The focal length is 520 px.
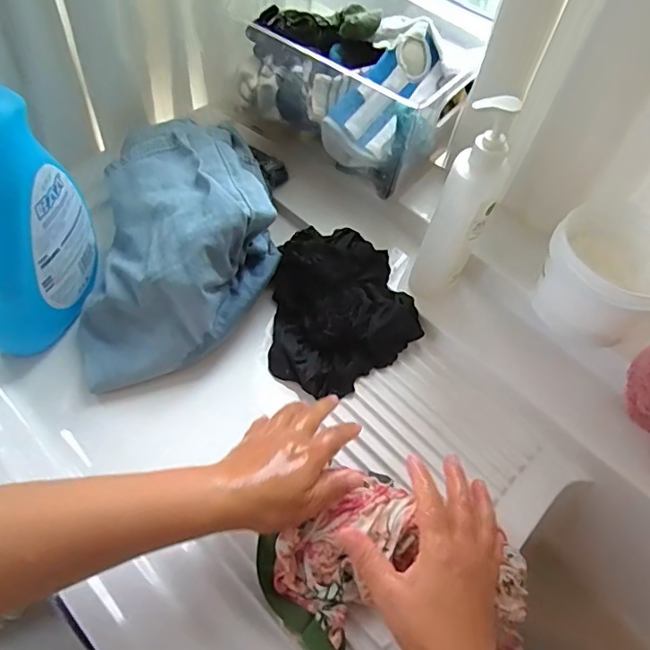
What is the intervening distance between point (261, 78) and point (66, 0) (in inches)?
8.96

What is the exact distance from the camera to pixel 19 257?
47.2 centimetres

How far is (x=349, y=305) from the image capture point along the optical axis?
1.888 ft

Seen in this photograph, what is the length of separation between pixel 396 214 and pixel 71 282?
43.5cm

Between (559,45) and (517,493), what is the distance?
0.444 meters

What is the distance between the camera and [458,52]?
25.71 inches

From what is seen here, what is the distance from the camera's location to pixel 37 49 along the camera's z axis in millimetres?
571

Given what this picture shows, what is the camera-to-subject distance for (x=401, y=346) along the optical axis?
0.583 meters

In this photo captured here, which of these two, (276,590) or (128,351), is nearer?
(276,590)

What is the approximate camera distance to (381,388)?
56.8 cm

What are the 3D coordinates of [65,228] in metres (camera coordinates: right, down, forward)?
(-0.249, -0.093, 0.503)

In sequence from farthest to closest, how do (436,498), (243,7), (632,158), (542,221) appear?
(243,7) > (542,221) > (632,158) > (436,498)

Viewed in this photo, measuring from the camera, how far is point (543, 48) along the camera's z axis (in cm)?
53.0

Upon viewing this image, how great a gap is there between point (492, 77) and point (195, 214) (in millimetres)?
355

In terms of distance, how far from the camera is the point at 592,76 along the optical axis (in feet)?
1.637

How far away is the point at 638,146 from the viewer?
1.674ft

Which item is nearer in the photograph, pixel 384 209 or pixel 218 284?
pixel 218 284

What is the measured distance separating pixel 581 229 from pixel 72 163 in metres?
0.640

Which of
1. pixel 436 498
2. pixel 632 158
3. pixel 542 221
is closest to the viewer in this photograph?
pixel 436 498

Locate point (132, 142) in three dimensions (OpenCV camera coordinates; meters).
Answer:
(-0.245, -0.232, 0.665)

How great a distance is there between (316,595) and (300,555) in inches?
1.23

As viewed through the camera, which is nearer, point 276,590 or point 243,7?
point 276,590

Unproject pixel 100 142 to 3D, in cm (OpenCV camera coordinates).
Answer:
(-31.0, -25.2, 72.3)
